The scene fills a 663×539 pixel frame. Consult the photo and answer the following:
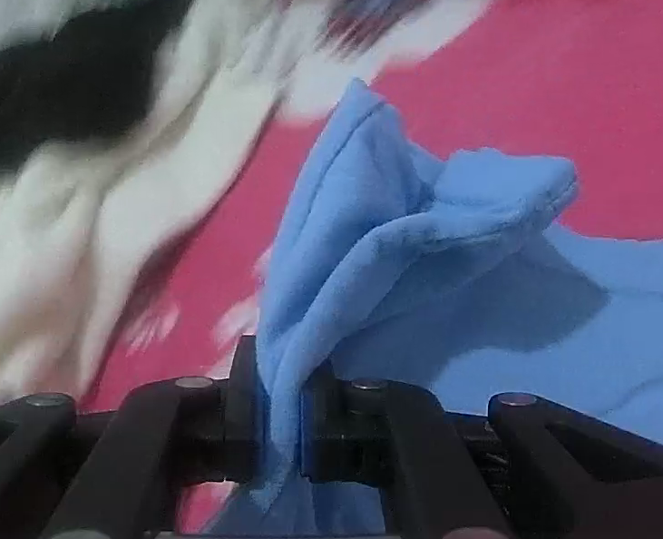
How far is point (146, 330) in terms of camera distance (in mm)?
424

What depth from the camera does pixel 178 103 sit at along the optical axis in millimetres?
484

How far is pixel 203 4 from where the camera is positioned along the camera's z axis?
53.2 cm

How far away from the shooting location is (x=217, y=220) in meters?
0.455

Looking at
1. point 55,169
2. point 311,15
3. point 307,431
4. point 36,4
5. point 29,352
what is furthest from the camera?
point 36,4

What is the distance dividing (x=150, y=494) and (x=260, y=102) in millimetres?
452

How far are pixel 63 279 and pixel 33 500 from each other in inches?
14.21

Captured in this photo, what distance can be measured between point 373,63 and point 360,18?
2.49 inches

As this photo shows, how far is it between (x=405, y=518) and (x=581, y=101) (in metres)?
0.294

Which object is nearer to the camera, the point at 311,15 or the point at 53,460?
the point at 53,460

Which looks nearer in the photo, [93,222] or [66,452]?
[66,452]

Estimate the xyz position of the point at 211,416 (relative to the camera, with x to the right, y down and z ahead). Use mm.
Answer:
(-16, 21, 94)

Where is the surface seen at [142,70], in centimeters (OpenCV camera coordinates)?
(-13.8, -14.5, 47.3)

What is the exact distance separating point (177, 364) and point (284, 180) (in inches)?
5.44

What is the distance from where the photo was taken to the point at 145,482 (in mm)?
67

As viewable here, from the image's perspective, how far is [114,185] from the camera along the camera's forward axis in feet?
1.499

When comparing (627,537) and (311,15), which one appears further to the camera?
(311,15)

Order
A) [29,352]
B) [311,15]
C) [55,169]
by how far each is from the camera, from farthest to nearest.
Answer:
[311,15]
[55,169]
[29,352]

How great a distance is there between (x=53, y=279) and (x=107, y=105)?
0.136 m

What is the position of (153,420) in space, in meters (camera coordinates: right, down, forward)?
(-0.022, 0.019, 0.083)

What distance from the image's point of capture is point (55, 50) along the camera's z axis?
0.496 meters

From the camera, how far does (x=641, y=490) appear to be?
67 mm

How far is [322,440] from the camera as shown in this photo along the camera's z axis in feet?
0.289
